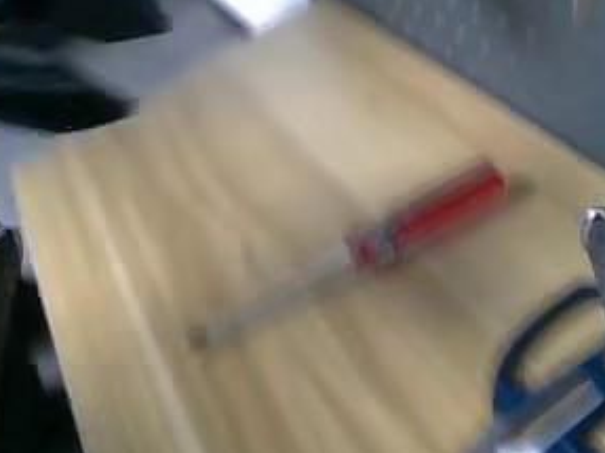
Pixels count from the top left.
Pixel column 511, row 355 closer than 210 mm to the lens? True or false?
false

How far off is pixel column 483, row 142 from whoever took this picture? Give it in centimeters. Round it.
Roughly 46 cm from the viewpoint.

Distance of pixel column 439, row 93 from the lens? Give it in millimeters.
505 mm, roughly.

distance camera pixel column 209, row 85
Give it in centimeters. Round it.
I'd estimate 61 cm.

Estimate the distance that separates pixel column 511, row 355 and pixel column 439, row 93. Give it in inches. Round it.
8 in or so.

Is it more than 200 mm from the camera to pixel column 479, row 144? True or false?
true

